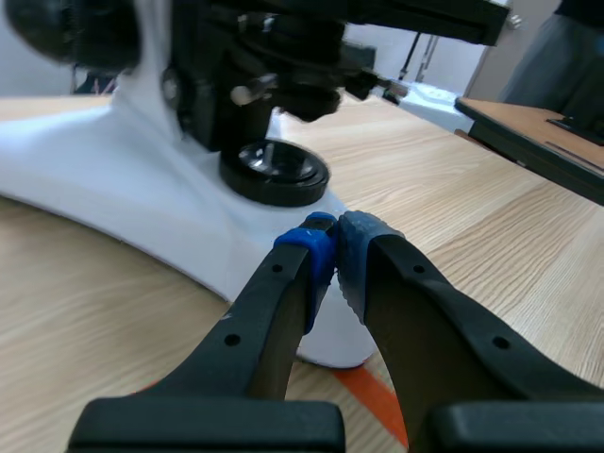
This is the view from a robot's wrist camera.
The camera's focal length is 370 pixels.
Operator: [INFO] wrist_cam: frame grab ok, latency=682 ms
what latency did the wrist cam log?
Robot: The wrist cam logged a latency of 682 ms.
Operator: Distance from the spot at pixel <489, 348> to the stage at <434, 17>?
Robot: 5 in.
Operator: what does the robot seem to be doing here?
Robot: It looks like the gripper is working at or approaching the microscope, but the exact task isn't clear.
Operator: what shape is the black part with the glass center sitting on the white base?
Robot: round, like a short disc
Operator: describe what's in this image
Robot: A black gripper with blue-tipped fingers is in front of what looks like a microscope with a white base and black parts, on a light wood-grain table with a strip of orange-red tape.
Operator: Compute the norm of the vector from the spot at <284, 87> to the spot at pixel <323, 200>.
Robot: 3 in.
Operator: How far from the camera would you say the stage at <434, 17> is?
Robot: 6 in.
Operator: Of the two, the spot at <284, 87> and the spot at pixel <172, 45>, which one is farther back?
Robot: The spot at pixel <172, 45>.
